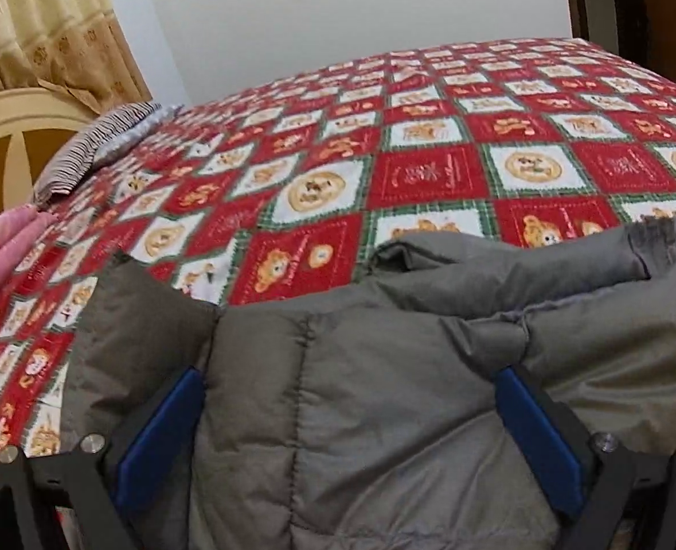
Looking through the camera, the spot at (306, 394) is about 0.10 m away.
In camera coordinates, the spot at (594, 166) has a depth of 0.24 m.
The range from the camera to the spot at (571, 309) is 0.09 m.
The spot at (428, 365) appears at a camera distance of 0.10 m.
